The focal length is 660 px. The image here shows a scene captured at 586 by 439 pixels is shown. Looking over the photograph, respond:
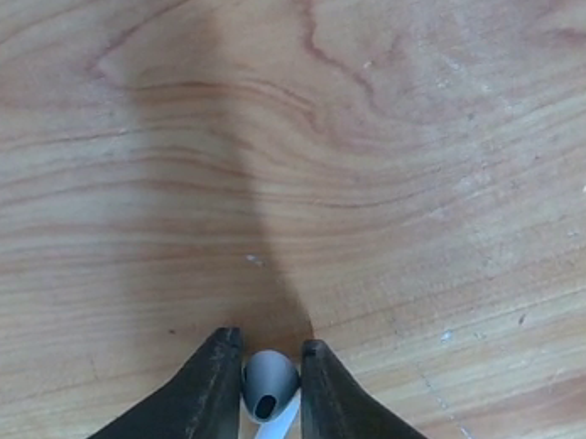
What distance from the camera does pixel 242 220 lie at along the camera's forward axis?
0.138m

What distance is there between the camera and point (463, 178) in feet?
0.453

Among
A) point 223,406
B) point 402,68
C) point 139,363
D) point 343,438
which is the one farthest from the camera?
point 139,363

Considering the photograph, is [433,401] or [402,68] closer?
[402,68]

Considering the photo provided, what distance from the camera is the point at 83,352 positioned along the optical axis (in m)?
0.147

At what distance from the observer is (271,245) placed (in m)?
0.141

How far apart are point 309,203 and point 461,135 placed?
0.109 ft

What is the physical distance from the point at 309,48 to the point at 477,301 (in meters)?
0.068

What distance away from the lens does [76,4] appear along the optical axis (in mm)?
120

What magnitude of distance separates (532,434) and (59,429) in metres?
0.118

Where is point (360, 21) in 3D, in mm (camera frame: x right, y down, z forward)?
(12, -36, 125)

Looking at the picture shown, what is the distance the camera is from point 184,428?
0.087m

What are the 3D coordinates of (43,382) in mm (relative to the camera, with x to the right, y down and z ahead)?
(-58, 38, 150)

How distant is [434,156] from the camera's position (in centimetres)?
13.6

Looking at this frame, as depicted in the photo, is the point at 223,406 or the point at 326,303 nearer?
the point at 223,406

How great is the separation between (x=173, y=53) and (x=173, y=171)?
2.3cm

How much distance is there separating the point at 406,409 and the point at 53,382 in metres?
0.085

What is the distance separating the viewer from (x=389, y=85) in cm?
13.0

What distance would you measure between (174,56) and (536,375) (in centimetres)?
11.1

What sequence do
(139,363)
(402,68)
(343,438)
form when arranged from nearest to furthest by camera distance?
(343,438), (402,68), (139,363)

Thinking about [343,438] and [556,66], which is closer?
[343,438]

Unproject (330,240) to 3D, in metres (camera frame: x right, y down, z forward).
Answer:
(0.008, 0.005, 0.141)

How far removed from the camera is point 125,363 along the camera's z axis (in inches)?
5.88
